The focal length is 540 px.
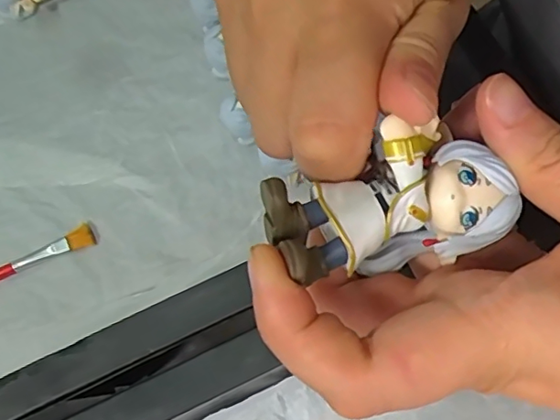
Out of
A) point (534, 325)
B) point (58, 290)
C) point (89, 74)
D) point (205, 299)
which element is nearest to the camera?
point (534, 325)

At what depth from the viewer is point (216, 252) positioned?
0.302 metres

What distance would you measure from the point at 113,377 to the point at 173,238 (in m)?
0.113

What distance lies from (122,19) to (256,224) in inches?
6.53

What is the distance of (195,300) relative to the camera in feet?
0.684

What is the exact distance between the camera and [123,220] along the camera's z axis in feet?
1.018

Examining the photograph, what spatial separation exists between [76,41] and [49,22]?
0.082ft

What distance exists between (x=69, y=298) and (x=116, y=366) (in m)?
0.110

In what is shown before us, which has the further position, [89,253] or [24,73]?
[24,73]

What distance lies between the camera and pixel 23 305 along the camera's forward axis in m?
0.297

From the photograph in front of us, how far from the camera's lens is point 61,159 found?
0.324 meters

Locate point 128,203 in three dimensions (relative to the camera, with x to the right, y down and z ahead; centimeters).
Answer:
(-8.7, -0.4, 31.2)

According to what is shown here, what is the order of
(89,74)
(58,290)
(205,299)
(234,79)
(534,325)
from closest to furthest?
(534,325), (234,79), (205,299), (58,290), (89,74)

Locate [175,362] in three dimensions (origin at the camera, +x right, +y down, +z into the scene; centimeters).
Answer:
(-3.9, 5.6, 20.2)

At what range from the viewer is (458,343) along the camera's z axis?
0.108 m

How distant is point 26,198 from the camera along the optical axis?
31.7 centimetres

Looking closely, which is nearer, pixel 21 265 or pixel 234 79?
pixel 234 79

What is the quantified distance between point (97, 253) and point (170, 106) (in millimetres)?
99

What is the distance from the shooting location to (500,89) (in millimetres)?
124

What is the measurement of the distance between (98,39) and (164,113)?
7.2 centimetres

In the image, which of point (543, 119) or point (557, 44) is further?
point (557, 44)

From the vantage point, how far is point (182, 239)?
1.001 feet

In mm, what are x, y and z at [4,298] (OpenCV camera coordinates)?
(-150, 48, 299)
